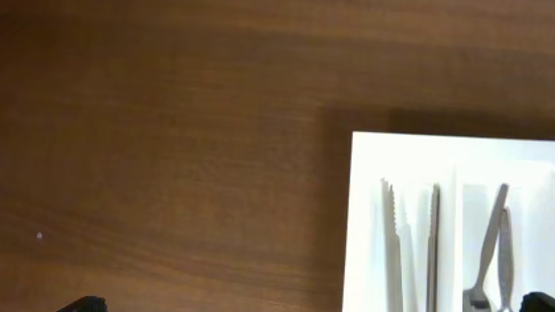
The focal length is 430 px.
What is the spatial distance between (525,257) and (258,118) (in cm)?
29.0

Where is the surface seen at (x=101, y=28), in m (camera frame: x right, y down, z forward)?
(-0.202, -0.147, 0.518)

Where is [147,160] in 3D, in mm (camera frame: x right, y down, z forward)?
(-135, 5, 465)

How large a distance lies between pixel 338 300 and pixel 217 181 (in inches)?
6.63

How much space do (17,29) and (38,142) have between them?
0.15 m

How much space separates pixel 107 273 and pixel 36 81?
23.9 centimetres

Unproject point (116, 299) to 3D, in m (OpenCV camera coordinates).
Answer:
(-0.157, 0.141, 0.433)

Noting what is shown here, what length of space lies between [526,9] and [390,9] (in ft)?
0.46

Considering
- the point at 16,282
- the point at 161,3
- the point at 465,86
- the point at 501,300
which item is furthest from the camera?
the point at 161,3

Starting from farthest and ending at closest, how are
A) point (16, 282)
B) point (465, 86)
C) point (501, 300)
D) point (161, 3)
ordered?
point (161, 3) > point (16, 282) > point (465, 86) > point (501, 300)

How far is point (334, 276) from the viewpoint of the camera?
39.9cm

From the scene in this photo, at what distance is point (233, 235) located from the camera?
1.403 ft

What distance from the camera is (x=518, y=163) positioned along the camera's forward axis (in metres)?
0.35

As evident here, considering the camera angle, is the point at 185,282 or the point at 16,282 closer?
the point at 185,282

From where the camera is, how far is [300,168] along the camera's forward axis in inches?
17.01

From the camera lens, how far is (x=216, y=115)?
0.46 meters

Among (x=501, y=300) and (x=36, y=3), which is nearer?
(x=501, y=300)

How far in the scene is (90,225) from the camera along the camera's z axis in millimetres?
459

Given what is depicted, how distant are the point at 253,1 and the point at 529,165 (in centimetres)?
33.4

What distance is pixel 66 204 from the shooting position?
0.47 meters

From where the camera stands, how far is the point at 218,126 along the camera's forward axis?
46.0 cm

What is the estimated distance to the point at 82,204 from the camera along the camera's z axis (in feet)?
1.53

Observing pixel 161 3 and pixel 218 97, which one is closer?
pixel 218 97
